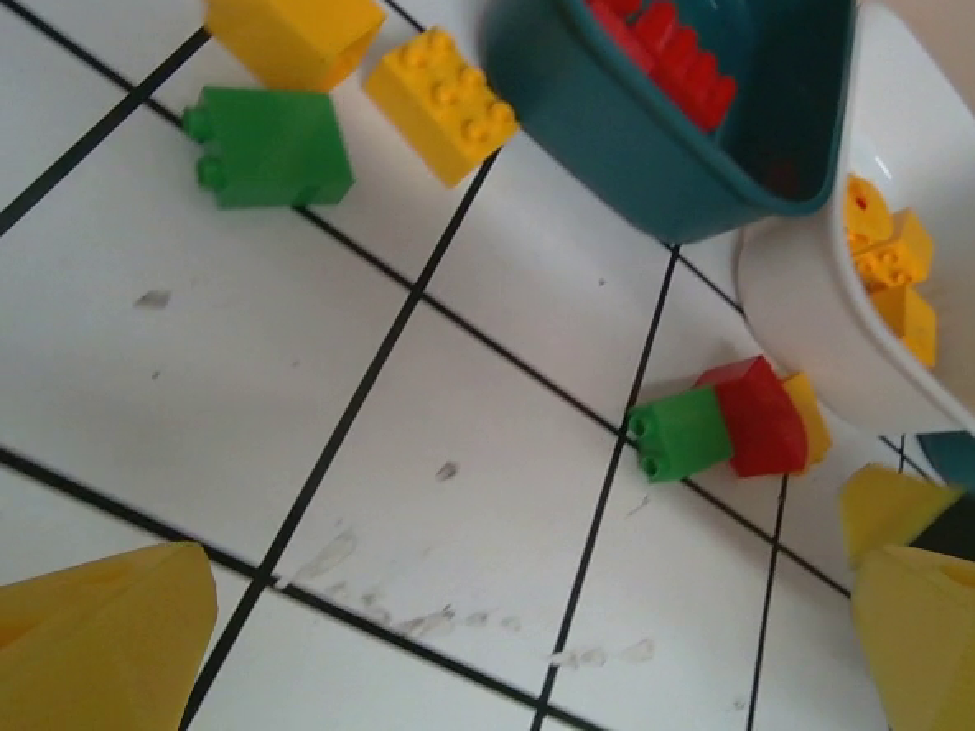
| fingertip centering move for the green lego located at x=272, y=145 | 8 cm to the left / 4 cm up |
| TCP lateral offset to the yellow brick located at x=433, y=96 | 3 cm to the left |
| gripper advance to level with the yellow brick located at x=433, y=96 | 17 cm |
| the green lego located at x=272, y=145 forward offset from fingertips along the tool axis | 13 cm |
